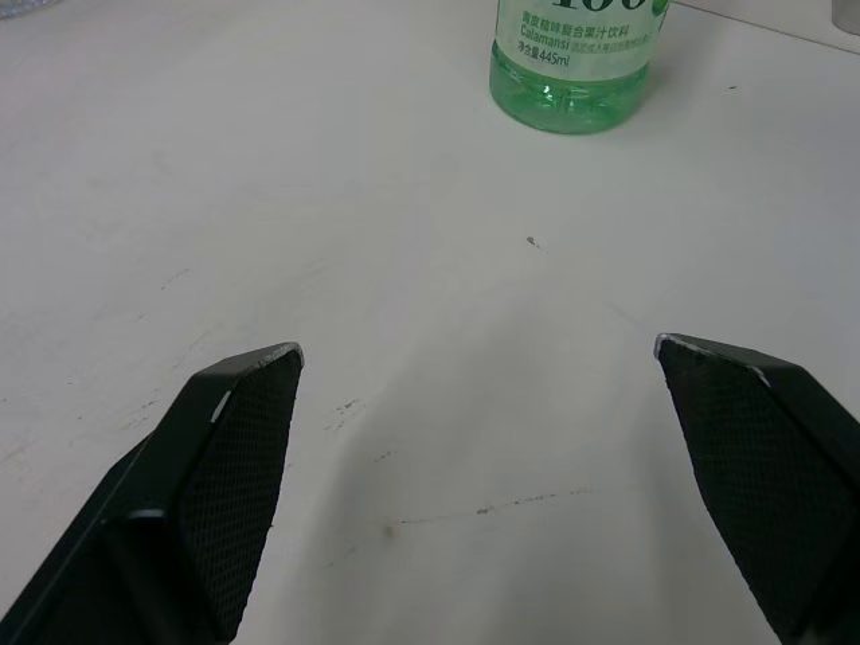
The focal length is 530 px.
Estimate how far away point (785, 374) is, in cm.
7.3
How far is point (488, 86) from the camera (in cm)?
21.4
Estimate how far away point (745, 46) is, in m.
0.230
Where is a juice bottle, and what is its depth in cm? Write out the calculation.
Position in the image: (575, 61)
Opposite edges: (489, 67), (648, 67)
Size in the image = 648 - 489 = 159 px
Actual size: about 6.0 cm
Depth = focal length * actual size / size in the image = 530 * 6.0 / 159 = 20.0 cm
